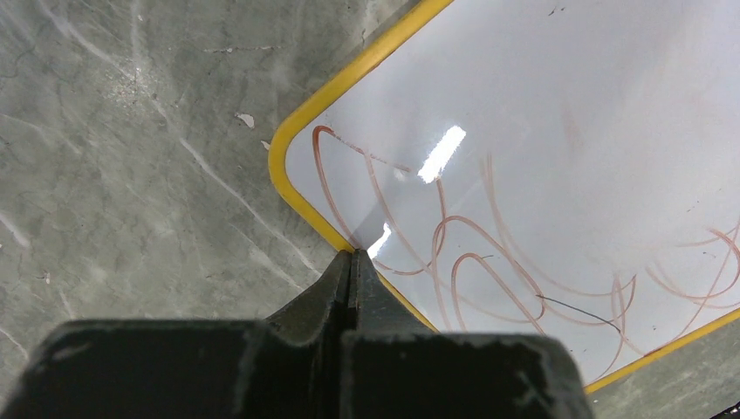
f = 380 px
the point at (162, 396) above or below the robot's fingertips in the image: below
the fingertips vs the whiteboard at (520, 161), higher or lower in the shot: lower
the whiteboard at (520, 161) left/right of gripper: right
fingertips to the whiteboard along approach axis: 2.3 centimeters
